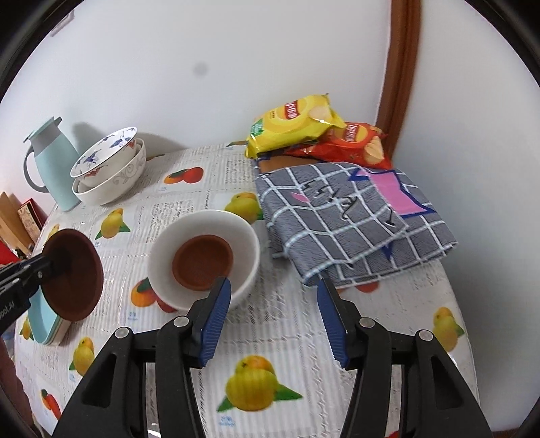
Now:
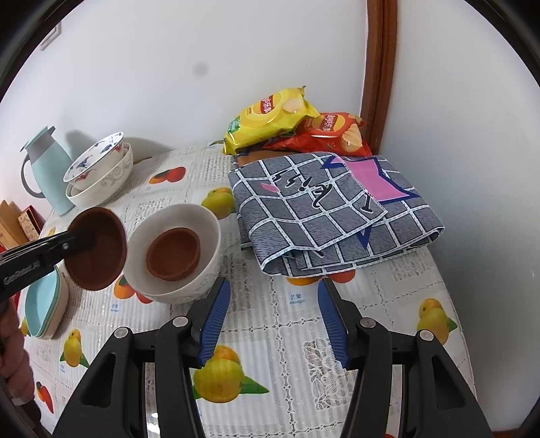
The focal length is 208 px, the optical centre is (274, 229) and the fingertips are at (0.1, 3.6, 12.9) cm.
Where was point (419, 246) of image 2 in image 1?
[433, 259]
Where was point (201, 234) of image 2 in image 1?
[232, 243]
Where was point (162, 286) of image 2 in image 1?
[191, 297]
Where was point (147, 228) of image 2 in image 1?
[172, 234]
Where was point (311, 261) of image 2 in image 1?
[343, 273]
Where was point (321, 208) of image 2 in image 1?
[349, 220]
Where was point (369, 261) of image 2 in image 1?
[391, 273]
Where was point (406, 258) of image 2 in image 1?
[422, 270]
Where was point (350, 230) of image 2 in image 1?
[376, 243]
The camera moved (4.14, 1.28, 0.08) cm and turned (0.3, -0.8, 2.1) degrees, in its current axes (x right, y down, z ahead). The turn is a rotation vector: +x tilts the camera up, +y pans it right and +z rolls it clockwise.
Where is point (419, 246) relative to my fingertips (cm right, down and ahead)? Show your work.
Match in image 1: (433, 259)
Lens distortion: too large to triangulate
Depth by eye ≈ 22.5 cm
Right of the camera ≈ 19.0 cm
Down from the camera ≈ 2.2 cm
From the fingertips = (right, down, depth) - fingertips = (19.0, 2.2, 22.5) - (0.1, 3.6, 12.9) = (18.9, -1.4, 9.6) cm
Between the fingers? no
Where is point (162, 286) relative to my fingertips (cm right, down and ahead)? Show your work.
Match in image 1: (191, 297)
Lens distortion: too large to triangulate
Depth by eye ≈ 19.7 cm
Right of the camera ≈ -12.2 cm
Down from the camera ≈ 6.2 cm
From the fingertips = (right, down, depth) - fingertips = (-12.2, 6.2, 19.7) - (0.1, 3.6, 12.9) = (-12.3, 2.6, 6.8) cm
Between the fingers? no
